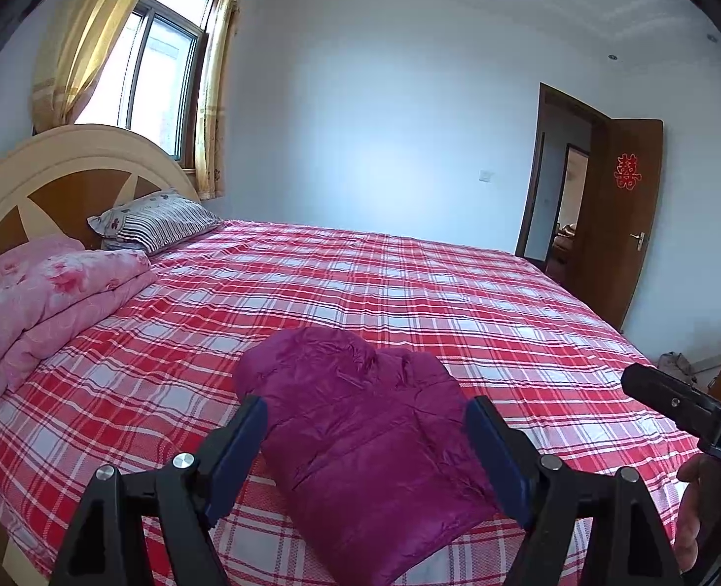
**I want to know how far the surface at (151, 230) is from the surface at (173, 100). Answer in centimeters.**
113.5 cm

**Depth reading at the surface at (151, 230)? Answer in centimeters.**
88.8 cm

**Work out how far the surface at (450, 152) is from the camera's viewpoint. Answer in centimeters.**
217.9 cm

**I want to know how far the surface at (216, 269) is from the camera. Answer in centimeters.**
82.7 cm

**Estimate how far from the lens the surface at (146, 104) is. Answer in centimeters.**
109.6 cm

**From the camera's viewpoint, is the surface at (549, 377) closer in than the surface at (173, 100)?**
yep

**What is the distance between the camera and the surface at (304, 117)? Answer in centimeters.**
209.2 cm

